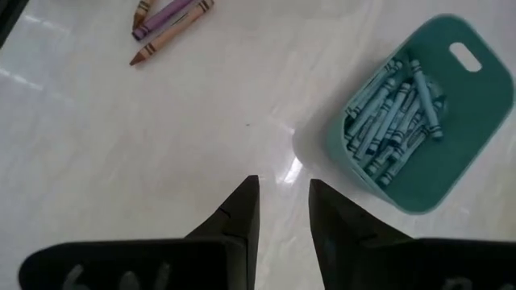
Operator: Tell me whether the tan crayon located at (155, 47) is left or right of the end effector.
Robot: left
Operator: To aim the TCP right at the teal basket located at (479, 91), is that up or down in the image?
Robot: up
Operator: How much further along its pointing direction must the tool tip go to reach the level of the teal basket located at (479, 91)?
Robot: 5.8 inches
Operator: What's the remaining forward stroke to the tan crayon located at (155, 47)?
Robot: 5.5 inches
Operator: Compute the lateral displacement of the teal basket located at (479, 91) from the center of the fingertips.
Robot: 7.6 inches right
Operator: up or down in the cam view to aim at the tan crayon located at (155, 47)
Robot: up
